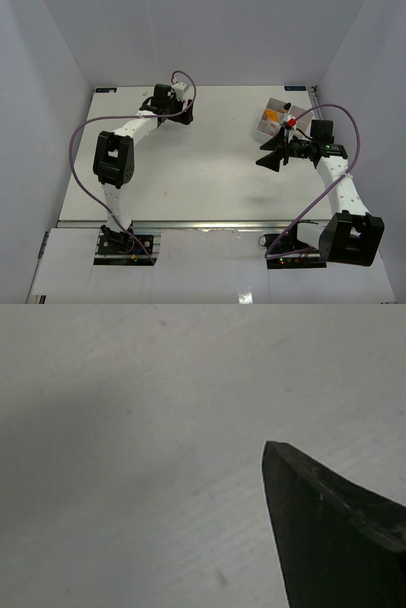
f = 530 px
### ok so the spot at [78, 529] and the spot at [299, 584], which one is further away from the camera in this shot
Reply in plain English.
The spot at [78, 529], I'd say.

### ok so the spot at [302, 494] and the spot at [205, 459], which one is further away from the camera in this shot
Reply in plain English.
The spot at [205, 459], I'd say.

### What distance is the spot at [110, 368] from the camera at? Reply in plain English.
I'd estimate 229mm.

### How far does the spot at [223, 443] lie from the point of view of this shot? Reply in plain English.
It's 244mm away.

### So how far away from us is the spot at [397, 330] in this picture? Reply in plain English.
Estimated at 257mm.

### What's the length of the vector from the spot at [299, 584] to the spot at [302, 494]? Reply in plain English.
About 21mm, straight-line.

